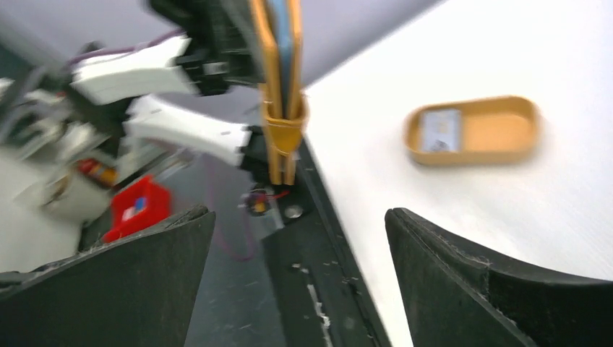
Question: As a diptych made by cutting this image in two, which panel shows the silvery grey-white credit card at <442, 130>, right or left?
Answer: right

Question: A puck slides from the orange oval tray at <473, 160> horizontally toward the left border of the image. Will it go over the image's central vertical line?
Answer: yes

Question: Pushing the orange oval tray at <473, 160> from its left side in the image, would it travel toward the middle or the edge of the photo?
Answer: the edge

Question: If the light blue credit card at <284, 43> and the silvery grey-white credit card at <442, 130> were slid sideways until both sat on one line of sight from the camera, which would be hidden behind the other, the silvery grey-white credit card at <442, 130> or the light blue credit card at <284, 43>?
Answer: the silvery grey-white credit card

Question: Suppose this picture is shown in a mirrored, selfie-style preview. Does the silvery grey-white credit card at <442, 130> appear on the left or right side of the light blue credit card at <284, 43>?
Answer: left

